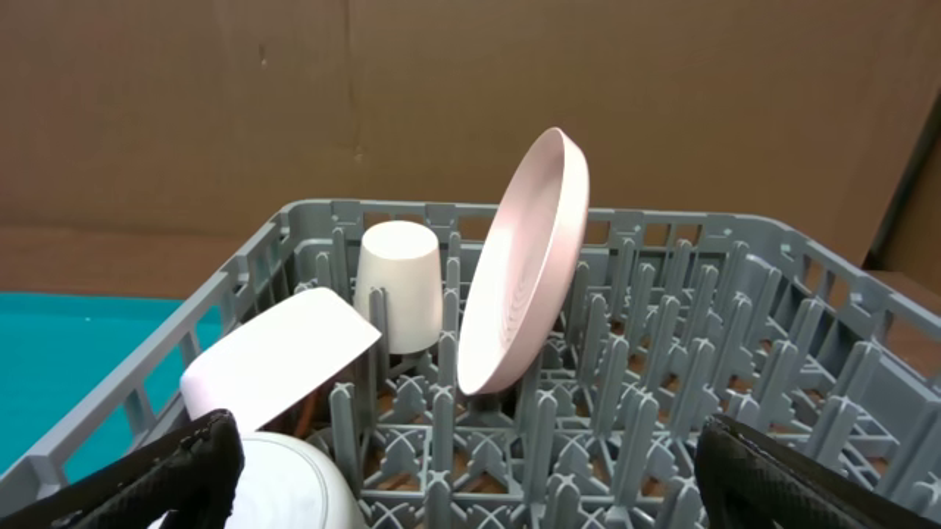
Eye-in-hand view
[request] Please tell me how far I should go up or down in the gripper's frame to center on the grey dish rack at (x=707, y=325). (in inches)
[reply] Down by 5.9 inches
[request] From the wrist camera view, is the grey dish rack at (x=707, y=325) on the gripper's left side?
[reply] No
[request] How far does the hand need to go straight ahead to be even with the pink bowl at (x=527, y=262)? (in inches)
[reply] 10.0 inches
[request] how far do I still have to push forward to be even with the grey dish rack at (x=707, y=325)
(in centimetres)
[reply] 28.4 centimetres
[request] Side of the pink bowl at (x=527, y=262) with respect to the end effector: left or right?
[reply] Right
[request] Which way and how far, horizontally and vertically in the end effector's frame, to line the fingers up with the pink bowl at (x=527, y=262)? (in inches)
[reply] Right by 1.7 inches, down by 3.0 inches
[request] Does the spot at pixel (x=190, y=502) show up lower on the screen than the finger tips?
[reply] Yes
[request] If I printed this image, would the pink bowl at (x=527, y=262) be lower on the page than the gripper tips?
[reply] No
